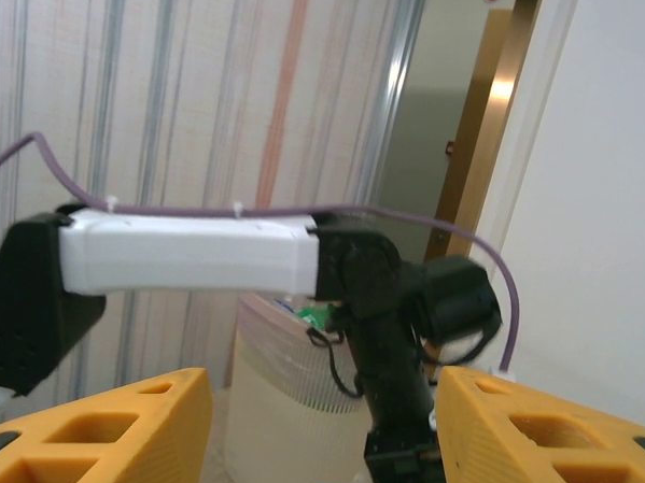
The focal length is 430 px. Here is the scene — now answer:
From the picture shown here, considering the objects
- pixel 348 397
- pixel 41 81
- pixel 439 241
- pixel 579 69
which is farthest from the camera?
pixel 439 241

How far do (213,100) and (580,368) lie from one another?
74.3 cm

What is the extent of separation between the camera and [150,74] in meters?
0.670

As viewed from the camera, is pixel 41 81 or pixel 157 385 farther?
pixel 41 81

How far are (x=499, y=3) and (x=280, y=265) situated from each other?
258.2 cm

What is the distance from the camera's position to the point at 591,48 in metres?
0.662

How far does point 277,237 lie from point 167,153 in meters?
0.500

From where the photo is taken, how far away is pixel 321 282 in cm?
31.6

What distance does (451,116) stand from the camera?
2.449m

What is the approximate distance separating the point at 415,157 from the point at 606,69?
2.051 metres

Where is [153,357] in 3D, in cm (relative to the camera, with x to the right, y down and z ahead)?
(-32.8, 22.5, 82.2)

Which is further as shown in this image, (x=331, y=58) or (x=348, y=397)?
(x=331, y=58)

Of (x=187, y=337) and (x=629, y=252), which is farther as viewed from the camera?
(x=187, y=337)

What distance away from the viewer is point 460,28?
2.452m

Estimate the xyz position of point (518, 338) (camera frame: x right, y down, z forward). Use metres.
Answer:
(0.342, 0.169, 0.740)

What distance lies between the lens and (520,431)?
0.223ft

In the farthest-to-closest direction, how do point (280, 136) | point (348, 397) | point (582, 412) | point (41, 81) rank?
point (280, 136)
point (41, 81)
point (348, 397)
point (582, 412)

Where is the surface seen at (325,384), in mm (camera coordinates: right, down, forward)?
(4, 167, 497)

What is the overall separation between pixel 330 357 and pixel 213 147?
46.8 centimetres

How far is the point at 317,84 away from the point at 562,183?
48.0cm

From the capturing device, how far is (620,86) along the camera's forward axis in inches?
24.67

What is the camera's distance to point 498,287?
0.785 metres

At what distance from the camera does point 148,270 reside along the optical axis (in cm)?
29.8
